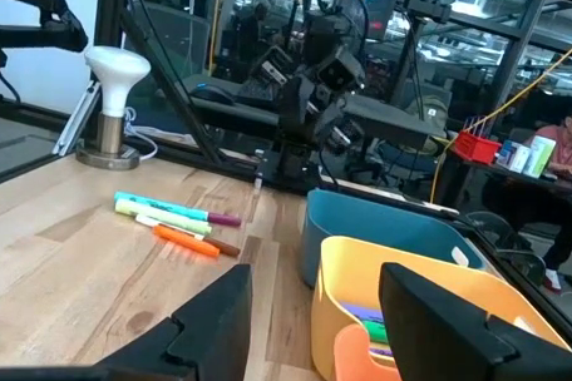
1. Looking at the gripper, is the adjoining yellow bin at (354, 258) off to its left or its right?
right
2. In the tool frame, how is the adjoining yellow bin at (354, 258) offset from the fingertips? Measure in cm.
The gripper should go 6.7 cm right, 13.5 cm down and 27.4 cm forward.
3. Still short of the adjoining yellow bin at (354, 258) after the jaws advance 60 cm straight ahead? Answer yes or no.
no
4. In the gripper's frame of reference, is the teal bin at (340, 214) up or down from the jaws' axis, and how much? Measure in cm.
In the gripper frame, the vertical correction needed to align with the teal bin at (340, 214) is 12.8 cm down.
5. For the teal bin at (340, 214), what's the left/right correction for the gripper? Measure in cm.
Just about 6.8 cm right.
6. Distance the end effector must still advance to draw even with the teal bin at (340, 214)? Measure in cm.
Around 37.9 cm forward.
